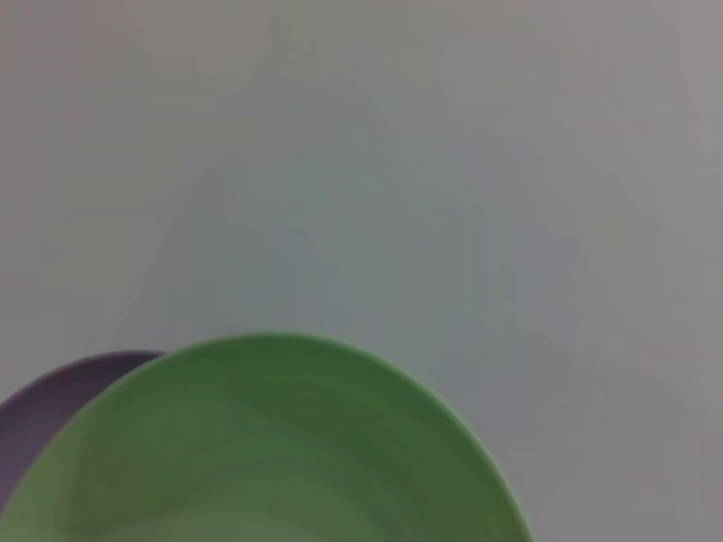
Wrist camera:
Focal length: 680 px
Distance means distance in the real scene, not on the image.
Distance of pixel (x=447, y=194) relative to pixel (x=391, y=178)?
Approximately 5.2 centimetres.
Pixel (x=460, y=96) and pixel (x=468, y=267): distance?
Approximately 15.8 centimetres.
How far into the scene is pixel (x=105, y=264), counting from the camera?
Approximately 61.2 centimetres.
